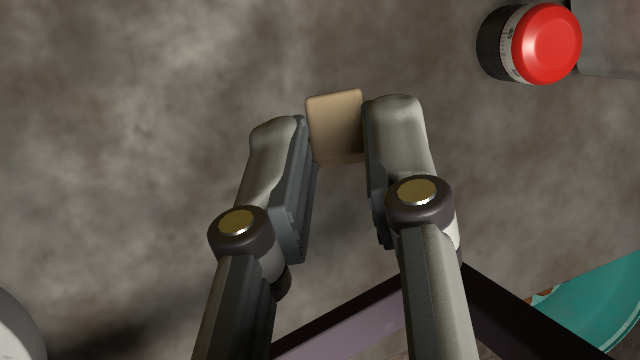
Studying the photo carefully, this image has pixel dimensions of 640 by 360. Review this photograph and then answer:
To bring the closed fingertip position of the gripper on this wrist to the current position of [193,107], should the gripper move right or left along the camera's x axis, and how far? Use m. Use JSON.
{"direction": "left", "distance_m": 0.095}

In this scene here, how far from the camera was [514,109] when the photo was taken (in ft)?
1.72

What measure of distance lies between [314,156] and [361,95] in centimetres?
1.8

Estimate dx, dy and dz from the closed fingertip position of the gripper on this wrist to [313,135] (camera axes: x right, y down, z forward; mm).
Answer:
(-5, -9, 10)

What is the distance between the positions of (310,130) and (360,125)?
12 mm

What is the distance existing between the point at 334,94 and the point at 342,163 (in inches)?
0.66

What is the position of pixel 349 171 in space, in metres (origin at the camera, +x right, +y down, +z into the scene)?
(0.024, -0.007, 0.485)

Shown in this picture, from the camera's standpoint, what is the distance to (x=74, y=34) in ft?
1.30

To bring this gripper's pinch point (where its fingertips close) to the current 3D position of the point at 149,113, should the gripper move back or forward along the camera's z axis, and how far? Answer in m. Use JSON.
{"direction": "forward", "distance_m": 0.295}

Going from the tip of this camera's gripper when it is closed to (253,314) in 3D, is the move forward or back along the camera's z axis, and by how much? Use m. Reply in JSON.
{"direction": "back", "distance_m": 0.033}

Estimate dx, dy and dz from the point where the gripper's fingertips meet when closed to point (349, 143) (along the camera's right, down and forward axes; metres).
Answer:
(0.003, -0.007, 0.008)

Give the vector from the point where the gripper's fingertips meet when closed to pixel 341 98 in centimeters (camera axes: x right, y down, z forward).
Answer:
(0.1, -1.8, 1.0)

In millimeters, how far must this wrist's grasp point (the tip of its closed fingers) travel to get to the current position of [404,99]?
22

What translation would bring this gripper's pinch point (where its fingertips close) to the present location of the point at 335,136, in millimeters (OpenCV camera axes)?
(0, -9, 9)

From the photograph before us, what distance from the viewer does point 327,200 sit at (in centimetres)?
48.5

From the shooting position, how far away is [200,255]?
46.0 centimetres

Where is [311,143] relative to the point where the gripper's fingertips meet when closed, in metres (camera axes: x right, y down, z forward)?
(-0.006, -0.007, 0.010)

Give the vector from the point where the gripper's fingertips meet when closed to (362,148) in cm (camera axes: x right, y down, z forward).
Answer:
(0.6, -0.6, 0.7)

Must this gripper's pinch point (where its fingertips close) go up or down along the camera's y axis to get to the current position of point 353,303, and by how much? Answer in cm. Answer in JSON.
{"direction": "down", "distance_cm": 7.7}

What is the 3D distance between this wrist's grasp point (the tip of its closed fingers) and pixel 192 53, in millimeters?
322
